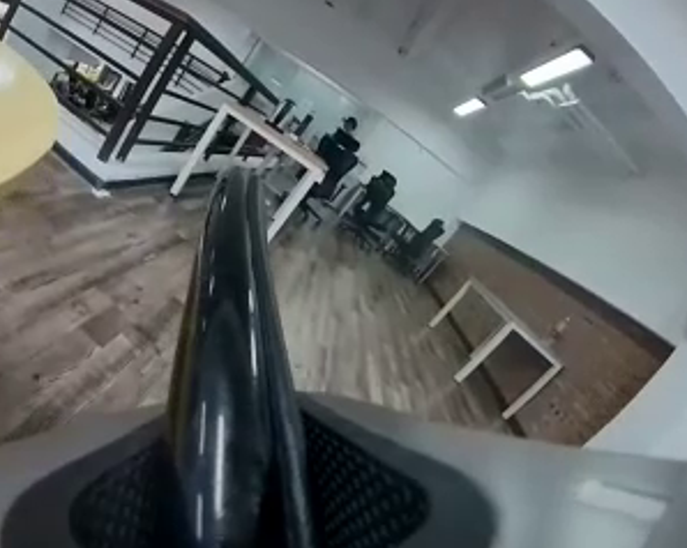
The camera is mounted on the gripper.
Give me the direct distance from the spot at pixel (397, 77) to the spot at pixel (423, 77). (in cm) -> Just about 43.2 cm.
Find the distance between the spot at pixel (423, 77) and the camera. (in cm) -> It's about 545.9 cm away.
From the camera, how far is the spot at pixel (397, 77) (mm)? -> The spot at pixel (397, 77) sits about 5434 mm away.
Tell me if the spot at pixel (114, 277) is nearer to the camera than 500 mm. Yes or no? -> no
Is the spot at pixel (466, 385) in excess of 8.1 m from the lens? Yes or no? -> no
